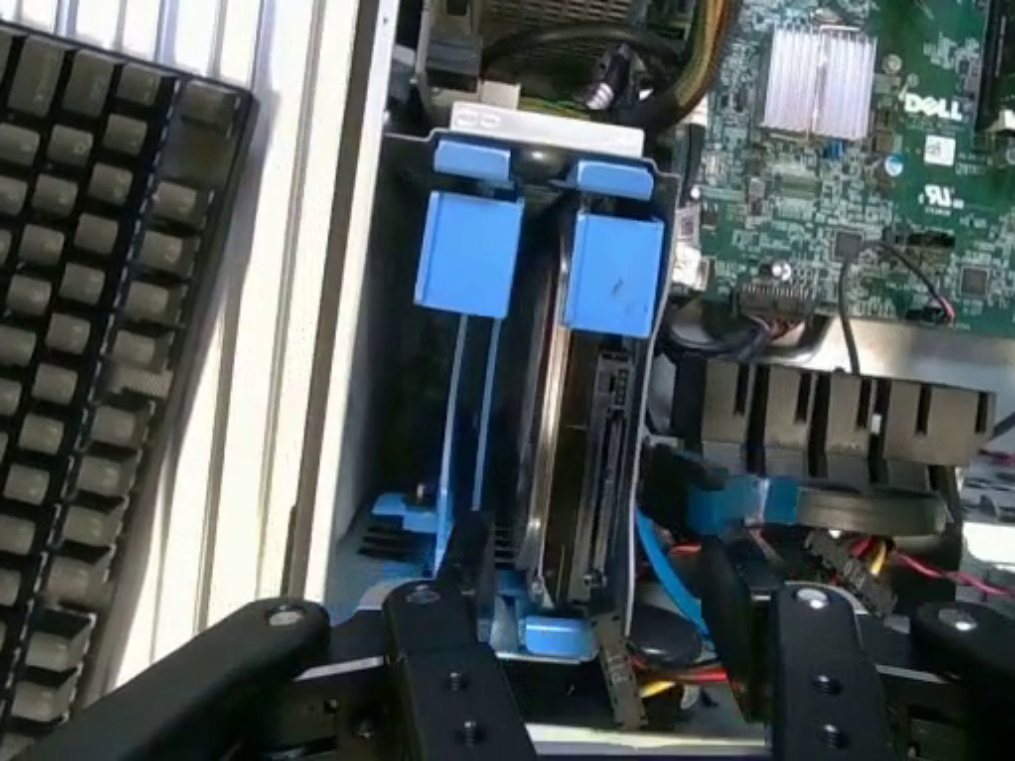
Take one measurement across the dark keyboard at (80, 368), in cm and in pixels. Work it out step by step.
True size: about 24.1 cm
Opposite edges: (80, 44), (80, 674)
Size in the image = 674 - 44 = 630 px
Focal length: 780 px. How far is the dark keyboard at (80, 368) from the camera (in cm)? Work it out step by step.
Depth = focal length * true size / size in the image = 780 * 24.1 / 630 = 29.8 cm
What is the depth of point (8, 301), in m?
0.288
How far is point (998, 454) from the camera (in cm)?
34.0
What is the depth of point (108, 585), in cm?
30.2
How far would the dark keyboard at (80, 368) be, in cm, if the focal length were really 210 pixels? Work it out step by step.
Depth = focal length * true size / size in the image = 210 * 24.1 / 630 = 8.0 cm
